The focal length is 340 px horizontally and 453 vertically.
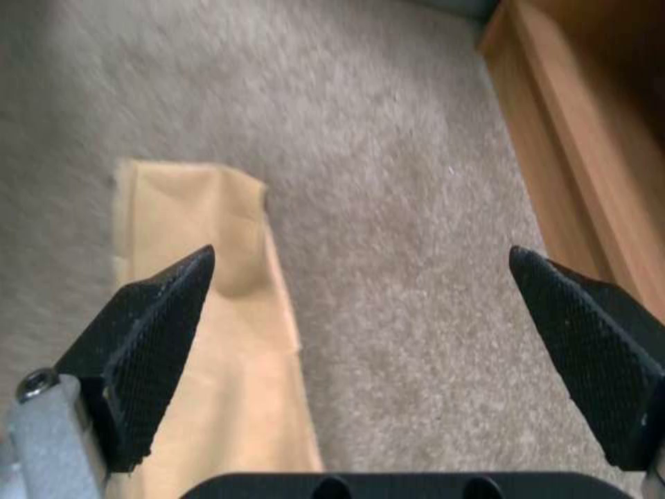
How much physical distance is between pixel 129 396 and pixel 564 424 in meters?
0.337

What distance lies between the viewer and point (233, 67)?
31.4cm

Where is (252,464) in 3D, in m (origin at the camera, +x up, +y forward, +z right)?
(-0.097, 0.200, -0.048)

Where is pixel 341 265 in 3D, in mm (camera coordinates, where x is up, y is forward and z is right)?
(-10, 277, 7)

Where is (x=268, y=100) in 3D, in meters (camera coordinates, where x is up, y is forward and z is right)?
(0.103, 0.314, -0.060)

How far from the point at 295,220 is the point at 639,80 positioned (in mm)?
586

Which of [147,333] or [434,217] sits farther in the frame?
[434,217]

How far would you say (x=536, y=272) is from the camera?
10.6 cm

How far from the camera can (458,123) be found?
1.362ft

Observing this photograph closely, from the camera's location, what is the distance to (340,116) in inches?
13.46

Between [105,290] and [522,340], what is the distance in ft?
1.110

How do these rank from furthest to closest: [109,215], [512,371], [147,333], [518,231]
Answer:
[518,231] → [512,371] → [109,215] → [147,333]

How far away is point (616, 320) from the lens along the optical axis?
0.260 feet

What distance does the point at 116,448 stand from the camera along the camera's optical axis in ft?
0.229

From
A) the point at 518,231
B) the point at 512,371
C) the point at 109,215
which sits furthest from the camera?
the point at 518,231

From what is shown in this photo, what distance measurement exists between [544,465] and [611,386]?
0.800 ft

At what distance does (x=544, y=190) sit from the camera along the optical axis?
1.279ft

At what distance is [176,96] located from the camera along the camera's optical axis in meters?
0.278

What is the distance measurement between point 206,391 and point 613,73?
616 millimetres

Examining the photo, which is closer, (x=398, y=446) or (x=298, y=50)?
(x=398, y=446)

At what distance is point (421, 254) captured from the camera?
1.025ft

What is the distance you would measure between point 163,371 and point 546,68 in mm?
471

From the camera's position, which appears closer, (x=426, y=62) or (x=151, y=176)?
(x=151, y=176)
